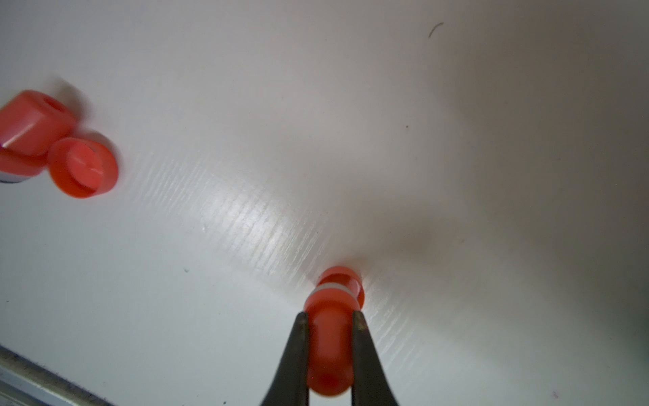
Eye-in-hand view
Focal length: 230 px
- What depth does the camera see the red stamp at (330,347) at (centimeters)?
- 7.5 centimeters
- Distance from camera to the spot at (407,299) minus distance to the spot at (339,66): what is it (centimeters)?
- 2.2 centimeters
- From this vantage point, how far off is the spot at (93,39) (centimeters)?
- 10.2 centimeters
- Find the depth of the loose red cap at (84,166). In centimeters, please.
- 10.9 centimeters
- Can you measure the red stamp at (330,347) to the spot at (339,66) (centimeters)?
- 10.9 centimeters
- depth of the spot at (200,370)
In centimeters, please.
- 13.3 centimeters
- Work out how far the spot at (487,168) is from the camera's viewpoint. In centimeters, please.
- 11.8 centimeters
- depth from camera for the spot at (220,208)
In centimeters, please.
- 11.7 centimeters
